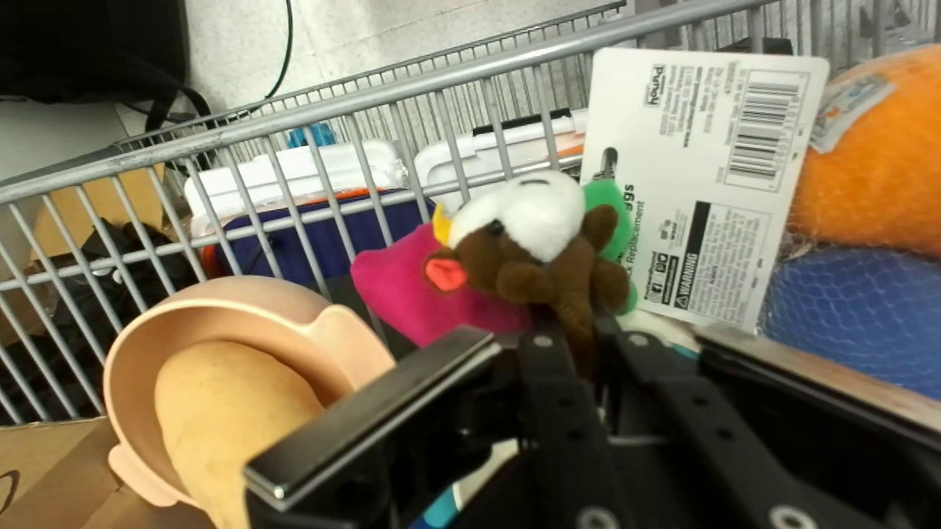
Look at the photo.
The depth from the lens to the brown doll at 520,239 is 6.6 inches.
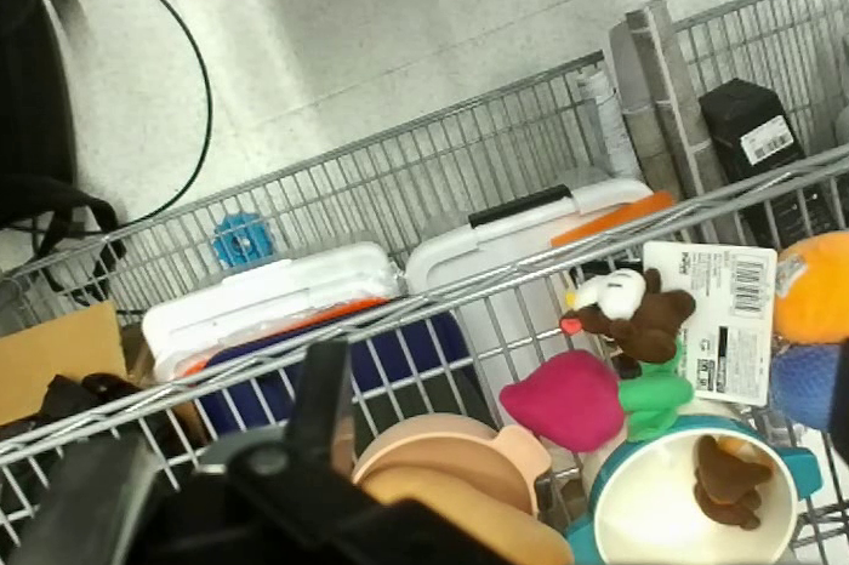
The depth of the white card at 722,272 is 20.8 inches.
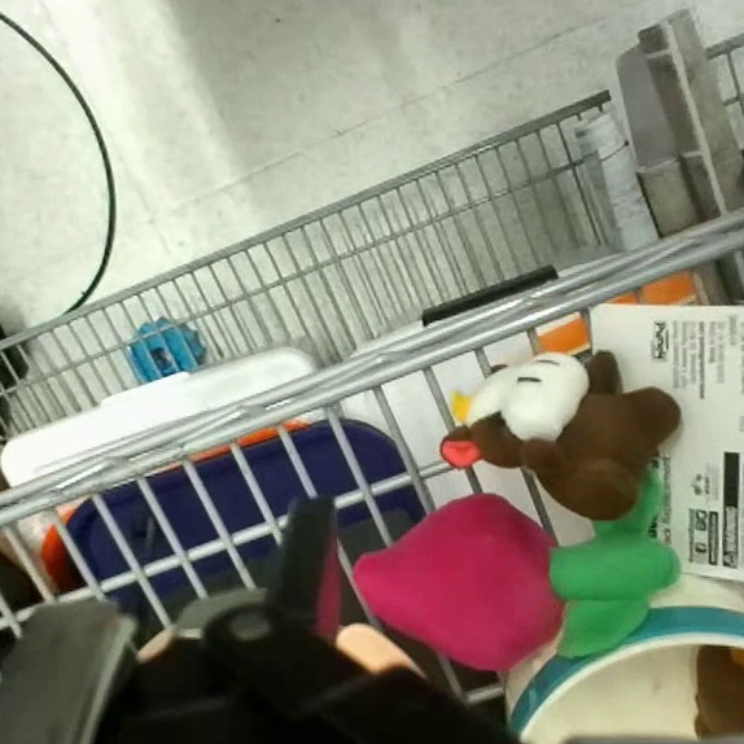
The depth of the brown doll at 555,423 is 12.7 inches.
